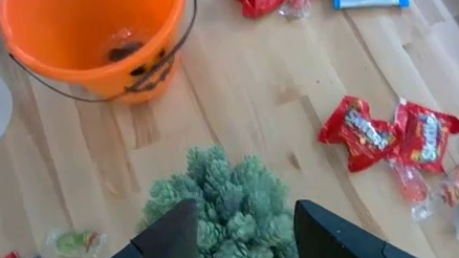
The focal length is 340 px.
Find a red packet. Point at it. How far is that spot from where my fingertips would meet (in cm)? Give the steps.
Where the fingertips would meet: pixel (255, 219), depth ≈ 10.9 cm
Red packet: pixel (369, 136), depth ≈ 35.7 cm
Ahead = object depth - fingertip depth = 35.7 - 10.9 = 24.8 cm
Right of the fingertips ≈ 14.3 cm
Down from the fingertips ≈ -4.4 cm
Straight-line distance = sqrt(ahead^2 + right^2 + down^2) = sqrt(24.8^2 + 14.3^2 + (-4.4)^2) = 29.0 cm
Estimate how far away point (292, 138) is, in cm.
39.2
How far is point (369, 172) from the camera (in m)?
0.38
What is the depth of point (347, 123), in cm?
36.8
